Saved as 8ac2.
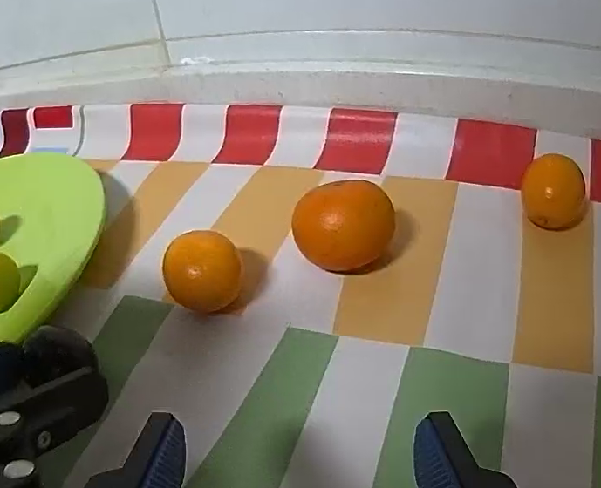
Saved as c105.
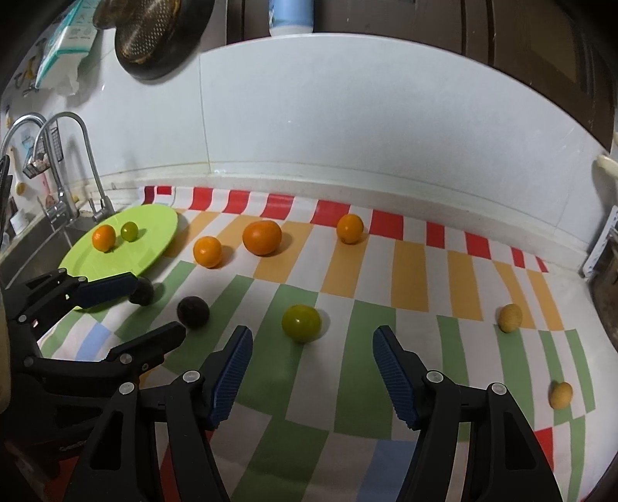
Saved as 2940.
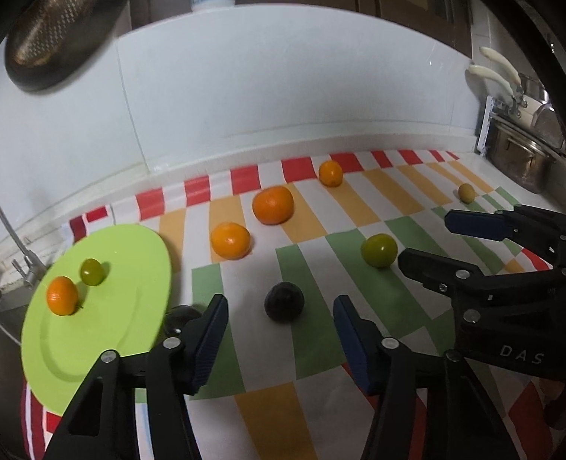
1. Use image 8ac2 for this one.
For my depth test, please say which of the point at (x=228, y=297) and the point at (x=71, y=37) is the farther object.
point at (x=71, y=37)
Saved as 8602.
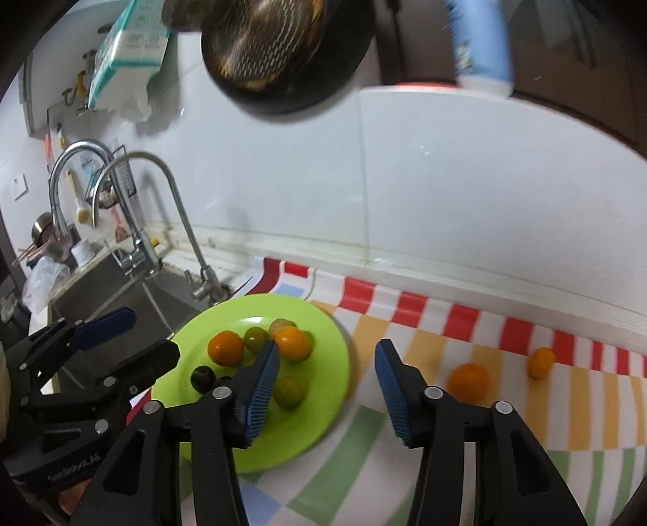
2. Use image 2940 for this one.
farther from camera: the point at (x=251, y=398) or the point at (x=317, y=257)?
point at (x=317, y=257)
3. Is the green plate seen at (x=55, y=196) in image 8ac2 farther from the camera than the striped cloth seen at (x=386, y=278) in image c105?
Yes.
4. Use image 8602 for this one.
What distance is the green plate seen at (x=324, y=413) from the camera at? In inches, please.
7.3
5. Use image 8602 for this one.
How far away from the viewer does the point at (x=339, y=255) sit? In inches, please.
12.8
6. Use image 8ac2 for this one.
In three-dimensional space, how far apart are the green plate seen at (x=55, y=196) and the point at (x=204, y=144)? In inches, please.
3.8
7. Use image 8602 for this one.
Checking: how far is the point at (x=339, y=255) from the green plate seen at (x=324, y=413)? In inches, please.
7.9
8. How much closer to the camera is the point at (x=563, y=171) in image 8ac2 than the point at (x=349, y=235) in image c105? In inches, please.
1.6
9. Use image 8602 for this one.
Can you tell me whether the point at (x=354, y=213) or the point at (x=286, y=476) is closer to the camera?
point at (x=286, y=476)
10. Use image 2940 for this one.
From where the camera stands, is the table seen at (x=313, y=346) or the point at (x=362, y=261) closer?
table seen at (x=313, y=346)
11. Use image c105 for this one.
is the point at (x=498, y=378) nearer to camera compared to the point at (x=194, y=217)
Yes.
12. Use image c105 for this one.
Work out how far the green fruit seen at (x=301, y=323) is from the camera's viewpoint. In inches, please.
6.6
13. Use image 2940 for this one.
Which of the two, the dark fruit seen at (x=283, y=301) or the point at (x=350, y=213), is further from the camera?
point at (x=350, y=213)
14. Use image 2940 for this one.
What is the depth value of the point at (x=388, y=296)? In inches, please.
6.2
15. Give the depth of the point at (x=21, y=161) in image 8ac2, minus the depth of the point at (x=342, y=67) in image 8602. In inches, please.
5.8
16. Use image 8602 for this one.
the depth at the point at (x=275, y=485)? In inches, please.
5.8
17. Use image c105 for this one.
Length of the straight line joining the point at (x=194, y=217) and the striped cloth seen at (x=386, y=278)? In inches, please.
10.9
